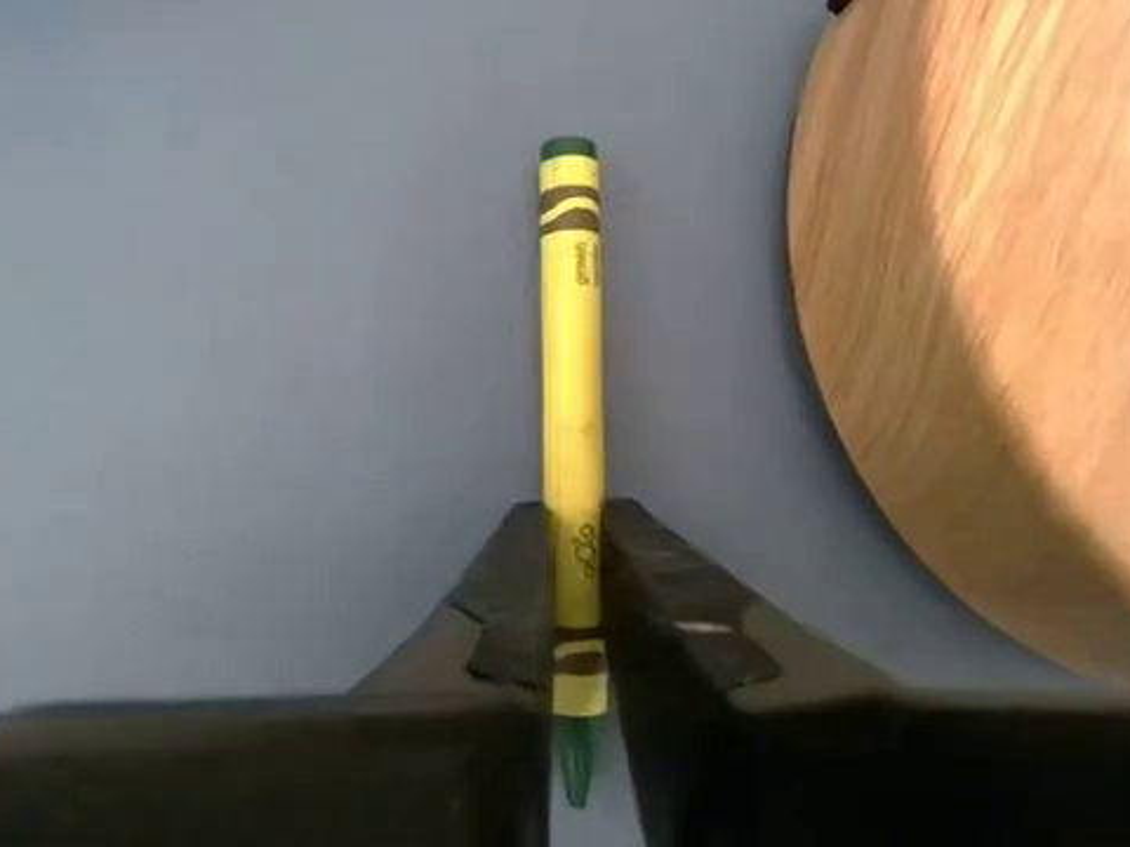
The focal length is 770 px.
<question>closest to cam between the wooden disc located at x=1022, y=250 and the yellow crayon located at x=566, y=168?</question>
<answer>the wooden disc</answer>
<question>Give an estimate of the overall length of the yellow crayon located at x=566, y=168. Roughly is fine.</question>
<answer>approximately 7 centimeters</answer>
